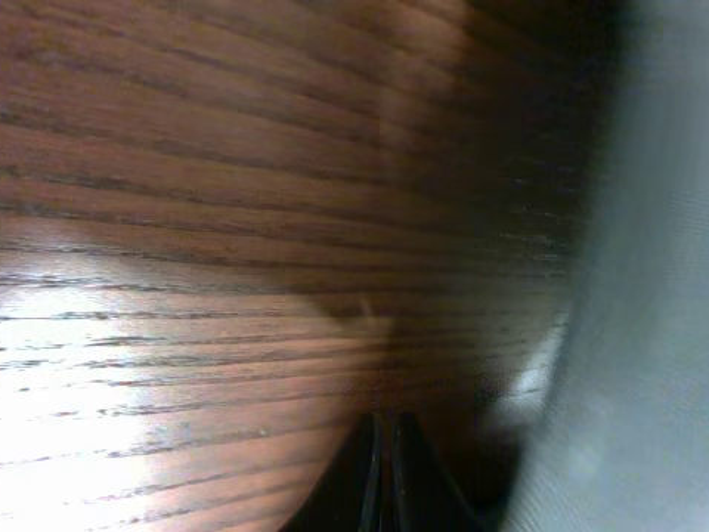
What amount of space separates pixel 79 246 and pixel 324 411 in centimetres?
7.2

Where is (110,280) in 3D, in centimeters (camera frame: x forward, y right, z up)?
(7.8, -3.9, -0.2)

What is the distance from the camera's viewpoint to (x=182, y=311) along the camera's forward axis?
0.288ft

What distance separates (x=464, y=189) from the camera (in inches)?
4.18

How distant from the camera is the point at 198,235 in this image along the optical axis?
0.08 meters

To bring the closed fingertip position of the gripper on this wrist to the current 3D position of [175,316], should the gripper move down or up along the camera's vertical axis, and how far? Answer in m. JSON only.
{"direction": "up", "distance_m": 0.025}

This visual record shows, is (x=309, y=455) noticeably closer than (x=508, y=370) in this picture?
Yes

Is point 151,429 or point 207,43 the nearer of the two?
point 207,43

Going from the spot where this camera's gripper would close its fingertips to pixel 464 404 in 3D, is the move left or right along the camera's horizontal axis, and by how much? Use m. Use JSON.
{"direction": "right", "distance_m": 0.032}

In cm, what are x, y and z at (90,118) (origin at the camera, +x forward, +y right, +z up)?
(6.5, -3.5, 2.0)

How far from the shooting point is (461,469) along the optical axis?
0.18 m

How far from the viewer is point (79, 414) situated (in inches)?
3.48

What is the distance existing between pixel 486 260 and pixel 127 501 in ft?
0.33

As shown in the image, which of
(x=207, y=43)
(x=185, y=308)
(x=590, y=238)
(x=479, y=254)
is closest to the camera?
(x=207, y=43)

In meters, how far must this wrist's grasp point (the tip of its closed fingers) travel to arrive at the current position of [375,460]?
0.01

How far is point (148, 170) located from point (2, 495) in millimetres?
67

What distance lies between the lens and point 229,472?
0.12 meters

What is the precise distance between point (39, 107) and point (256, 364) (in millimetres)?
61

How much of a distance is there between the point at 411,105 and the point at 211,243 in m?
0.04

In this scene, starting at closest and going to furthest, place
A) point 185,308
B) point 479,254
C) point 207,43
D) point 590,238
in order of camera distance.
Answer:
point 207,43 → point 185,308 → point 479,254 → point 590,238

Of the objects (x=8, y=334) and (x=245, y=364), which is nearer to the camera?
(x=8, y=334)

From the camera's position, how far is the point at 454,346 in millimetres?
137

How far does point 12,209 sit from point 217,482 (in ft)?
0.26

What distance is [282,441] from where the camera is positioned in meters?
0.12

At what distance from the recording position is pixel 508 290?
0.14 m

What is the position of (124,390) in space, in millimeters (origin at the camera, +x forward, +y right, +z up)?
(90, -42, -23)

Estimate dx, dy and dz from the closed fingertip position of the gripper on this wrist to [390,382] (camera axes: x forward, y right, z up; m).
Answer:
(0.036, 0.005, 0.002)
